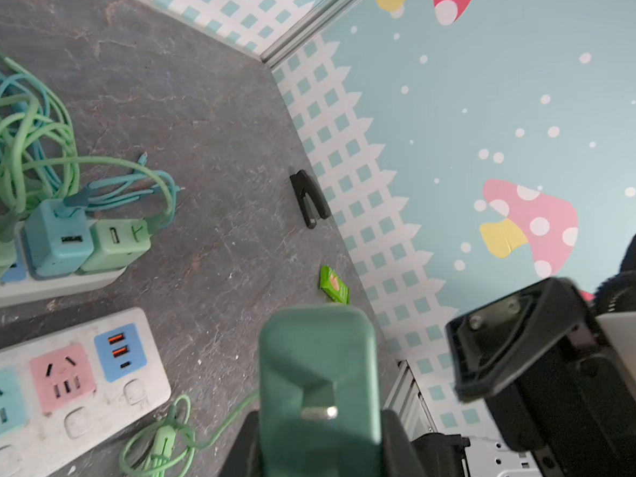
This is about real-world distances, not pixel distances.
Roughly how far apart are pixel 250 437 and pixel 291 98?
0.869 metres

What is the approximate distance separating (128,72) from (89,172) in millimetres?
162

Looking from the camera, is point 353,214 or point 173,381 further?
point 353,214

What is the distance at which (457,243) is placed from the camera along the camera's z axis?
740 millimetres

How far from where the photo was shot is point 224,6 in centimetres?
66.4

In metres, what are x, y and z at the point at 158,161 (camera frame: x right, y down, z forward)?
(-0.190, -0.087, 0.429)

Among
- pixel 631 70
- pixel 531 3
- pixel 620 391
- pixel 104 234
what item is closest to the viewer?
pixel 620 391

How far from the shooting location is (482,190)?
0.712 meters

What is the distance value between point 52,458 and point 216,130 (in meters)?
0.430

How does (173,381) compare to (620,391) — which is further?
(173,381)

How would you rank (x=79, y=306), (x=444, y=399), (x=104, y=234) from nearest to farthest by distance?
1. (x=104, y=234)
2. (x=79, y=306)
3. (x=444, y=399)

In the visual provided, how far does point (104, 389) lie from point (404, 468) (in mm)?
261

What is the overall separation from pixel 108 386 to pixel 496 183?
2.269 feet

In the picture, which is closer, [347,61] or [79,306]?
[79,306]

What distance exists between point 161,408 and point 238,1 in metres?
0.659

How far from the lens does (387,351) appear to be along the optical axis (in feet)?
2.508

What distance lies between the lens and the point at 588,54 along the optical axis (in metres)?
0.620

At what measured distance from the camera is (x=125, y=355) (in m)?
0.285

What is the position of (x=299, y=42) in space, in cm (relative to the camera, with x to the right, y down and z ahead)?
(-4.2, -42.5, 82.8)

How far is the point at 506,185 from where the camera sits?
27.27 inches

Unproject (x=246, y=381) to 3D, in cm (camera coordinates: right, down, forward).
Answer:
(-8.1, 15.1, 41.6)

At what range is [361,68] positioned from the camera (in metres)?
0.793

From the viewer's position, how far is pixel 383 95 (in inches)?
30.60
